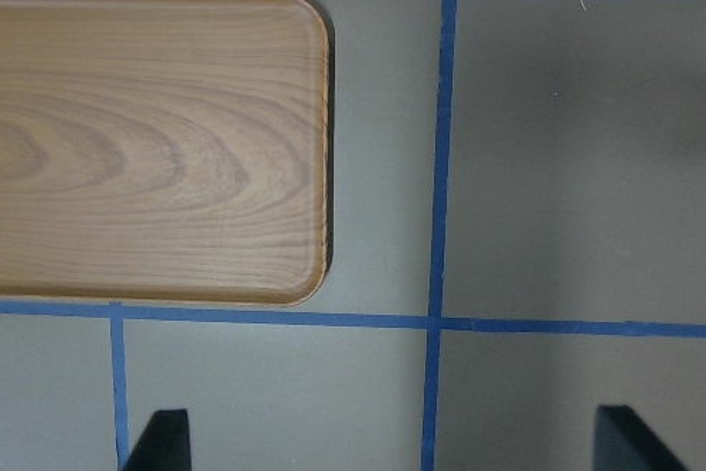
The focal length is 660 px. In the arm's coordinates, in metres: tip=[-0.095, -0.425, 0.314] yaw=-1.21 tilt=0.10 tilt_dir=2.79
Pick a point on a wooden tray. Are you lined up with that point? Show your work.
Wooden tray: pixel (110, 143)
Going straight down, the gripper lands at: (384, 183)
Error right in the picture: about -0.198 m
Error up in the picture: about 0.031 m
Picture right, in the arm's axes = (cos(yaw), sin(yaw)) = (cos(-1.21), sin(-1.21)) = (0.353, -0.936)
Picture up, in the arm's axes = (-sin(yaw), cos(yaw)) = (0.936, 0.353)
Move = error right * picture right + error up * picture up = -0.198 * (0.353, -0.936) + 0.031 * (0.936, 0.353) = (-0.041, 0.196) m
Goal = tip + move = (-0.095, -0.425) + (-0.041, 0.196) = (-0.136, -0.229) m
Distance to move = sqrt((-0.041)^2 + 0.196^2) = 0.200 m
Lined up (within 0.02 m)? 0.200 >= 0.02, so no
